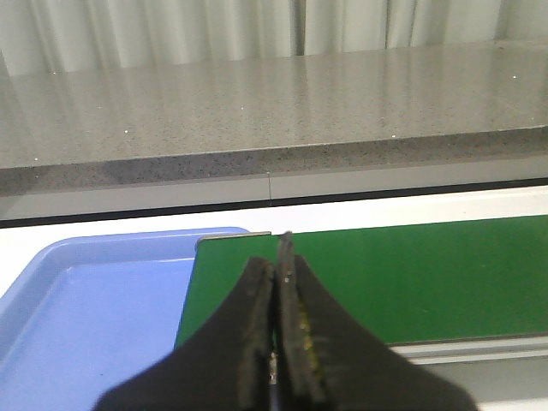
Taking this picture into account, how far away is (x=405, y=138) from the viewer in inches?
22.58

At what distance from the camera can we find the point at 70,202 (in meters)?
0.610

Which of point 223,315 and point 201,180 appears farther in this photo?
point 201,180

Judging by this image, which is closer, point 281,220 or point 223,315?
point 223,315

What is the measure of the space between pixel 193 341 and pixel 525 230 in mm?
424

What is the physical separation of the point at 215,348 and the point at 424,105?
27.11 inches

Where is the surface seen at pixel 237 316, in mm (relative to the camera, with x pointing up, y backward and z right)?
(-25, -81, -7)

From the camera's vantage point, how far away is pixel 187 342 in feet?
0.236

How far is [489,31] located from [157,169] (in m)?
0.971

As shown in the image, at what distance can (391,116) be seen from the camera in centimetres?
65.4

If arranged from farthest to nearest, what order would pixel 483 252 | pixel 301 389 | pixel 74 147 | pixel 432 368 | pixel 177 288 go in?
pixel 74 147, pixel 177 288, pixel 483 252, pixel 432 368, pixel 301 389

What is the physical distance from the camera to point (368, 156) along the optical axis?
23.08 inches

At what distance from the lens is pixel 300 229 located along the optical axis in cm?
56.3

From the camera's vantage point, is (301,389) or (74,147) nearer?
(301,389)

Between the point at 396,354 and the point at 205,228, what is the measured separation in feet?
1.553

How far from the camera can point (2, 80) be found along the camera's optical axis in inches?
42.68

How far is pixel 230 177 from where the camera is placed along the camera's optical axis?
0.598 metres

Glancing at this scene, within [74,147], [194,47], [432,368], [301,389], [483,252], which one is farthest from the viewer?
[194,47]

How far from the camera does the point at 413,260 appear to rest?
38.4cm

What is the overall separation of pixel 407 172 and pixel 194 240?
1.029ft

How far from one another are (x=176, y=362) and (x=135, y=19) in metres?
1.102

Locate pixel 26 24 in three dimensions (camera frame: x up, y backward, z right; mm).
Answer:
(392, -1023, -599)

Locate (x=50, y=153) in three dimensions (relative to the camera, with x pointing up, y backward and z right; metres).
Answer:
(0.047, -0.609, -0.322)
